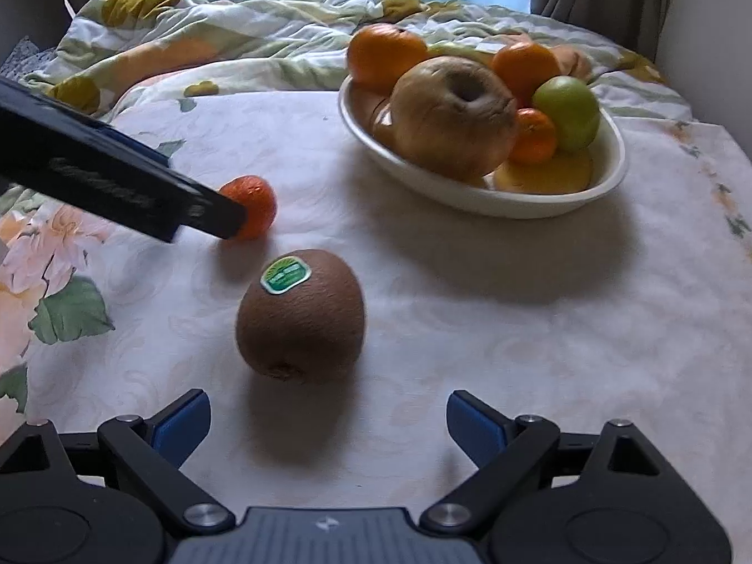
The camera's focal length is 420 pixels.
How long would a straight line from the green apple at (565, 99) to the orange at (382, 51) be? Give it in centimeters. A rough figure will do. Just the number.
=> 12
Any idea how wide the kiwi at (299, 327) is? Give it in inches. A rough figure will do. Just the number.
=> 2
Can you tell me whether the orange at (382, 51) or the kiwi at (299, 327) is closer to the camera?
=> kiwi
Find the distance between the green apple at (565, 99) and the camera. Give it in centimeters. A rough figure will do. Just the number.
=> 21
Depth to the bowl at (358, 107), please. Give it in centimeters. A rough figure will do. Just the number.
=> 25
